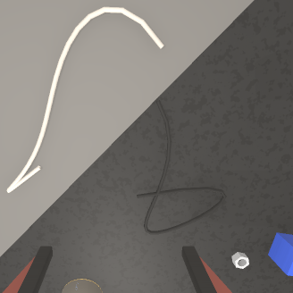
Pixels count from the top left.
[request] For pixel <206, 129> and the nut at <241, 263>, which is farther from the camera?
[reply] The nut at <241, 263>.
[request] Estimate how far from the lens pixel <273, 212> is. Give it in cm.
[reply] 29cm.
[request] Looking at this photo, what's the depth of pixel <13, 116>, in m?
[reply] 0.22m.
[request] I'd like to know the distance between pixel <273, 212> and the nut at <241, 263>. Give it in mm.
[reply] 74mm.
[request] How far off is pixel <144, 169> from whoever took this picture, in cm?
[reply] 25cm.
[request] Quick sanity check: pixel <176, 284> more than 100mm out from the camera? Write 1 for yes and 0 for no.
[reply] 1
